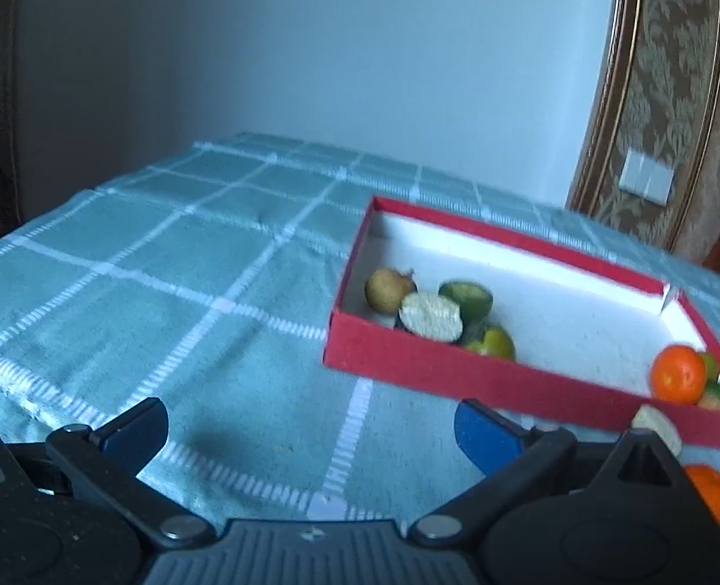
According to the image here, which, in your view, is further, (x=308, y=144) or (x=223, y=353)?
(x=308, y=144)

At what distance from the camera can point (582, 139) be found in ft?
2.612

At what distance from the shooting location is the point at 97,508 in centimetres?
5.5

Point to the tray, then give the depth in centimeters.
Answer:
[500, 388], 20.5 centimeters

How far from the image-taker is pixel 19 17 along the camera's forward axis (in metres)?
0.564

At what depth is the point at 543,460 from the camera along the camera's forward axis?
8.4 centimetres

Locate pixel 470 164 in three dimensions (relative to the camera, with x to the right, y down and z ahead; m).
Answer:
(0.236, -0.268, 0.871)

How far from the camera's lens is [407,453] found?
0.181 meters

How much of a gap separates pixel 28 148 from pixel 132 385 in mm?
907

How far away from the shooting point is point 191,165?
18.21 inches

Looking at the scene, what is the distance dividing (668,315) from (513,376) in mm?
285

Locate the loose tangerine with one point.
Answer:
(712, 490)

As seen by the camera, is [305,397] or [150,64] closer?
[305,397]

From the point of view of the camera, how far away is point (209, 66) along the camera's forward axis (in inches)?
28.52

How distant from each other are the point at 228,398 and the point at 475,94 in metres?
0.818

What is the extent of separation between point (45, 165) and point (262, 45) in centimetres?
54.5

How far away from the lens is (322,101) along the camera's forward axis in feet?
2.576

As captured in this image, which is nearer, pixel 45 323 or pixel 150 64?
pixel 45 323

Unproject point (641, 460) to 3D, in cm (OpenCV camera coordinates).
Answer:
(6.8, 3.9, 8.2)
